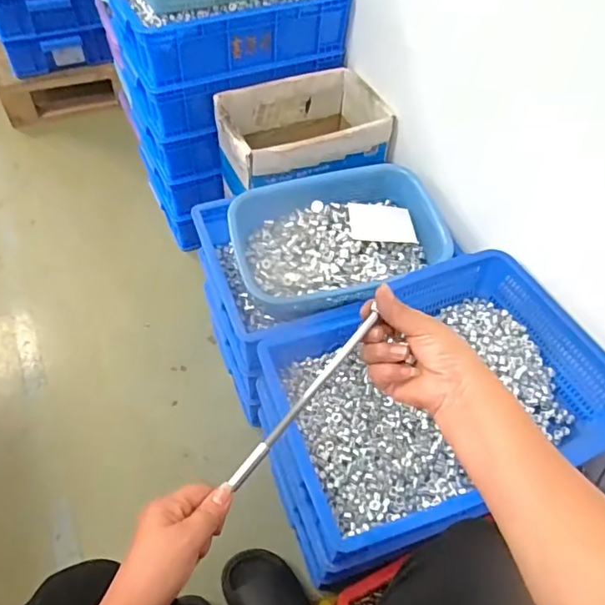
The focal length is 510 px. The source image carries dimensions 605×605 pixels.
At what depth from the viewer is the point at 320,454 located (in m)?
0.70

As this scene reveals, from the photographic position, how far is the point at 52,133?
4.994ft

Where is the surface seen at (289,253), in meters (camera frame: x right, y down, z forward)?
(-0.023, -0.085, 0.889)

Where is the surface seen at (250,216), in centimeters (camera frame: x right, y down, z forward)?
(-9.3, -15.5, 92.6)

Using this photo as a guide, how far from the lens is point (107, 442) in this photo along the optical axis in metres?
0.95

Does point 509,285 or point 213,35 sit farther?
point 213,35

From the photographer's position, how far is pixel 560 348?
0.73m

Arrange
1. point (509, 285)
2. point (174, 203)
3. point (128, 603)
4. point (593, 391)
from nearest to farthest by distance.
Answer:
point (128, 603) → point (593, 391) → point (509, 285) → point (174, 203)

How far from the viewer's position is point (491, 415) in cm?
41.2

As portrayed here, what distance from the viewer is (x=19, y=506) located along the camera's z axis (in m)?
0.85

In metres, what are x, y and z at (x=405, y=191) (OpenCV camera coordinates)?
(0.180, -0.194, 0.906)

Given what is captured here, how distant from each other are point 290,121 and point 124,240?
1.727 feet

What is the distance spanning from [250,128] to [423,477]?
2.512 ft

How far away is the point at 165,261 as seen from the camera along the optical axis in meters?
1.26

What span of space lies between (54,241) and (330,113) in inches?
29.04

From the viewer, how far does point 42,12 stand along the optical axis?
1.38 m

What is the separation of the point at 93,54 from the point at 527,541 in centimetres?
166.5

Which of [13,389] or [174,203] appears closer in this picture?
[13,389]

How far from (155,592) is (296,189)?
715 millimetres

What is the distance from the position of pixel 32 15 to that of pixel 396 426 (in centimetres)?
140.9

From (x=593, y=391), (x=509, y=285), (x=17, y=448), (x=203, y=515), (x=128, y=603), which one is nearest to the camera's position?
(x=128, y=603)

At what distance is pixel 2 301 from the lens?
1.14 meters

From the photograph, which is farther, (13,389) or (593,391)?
(13,389)
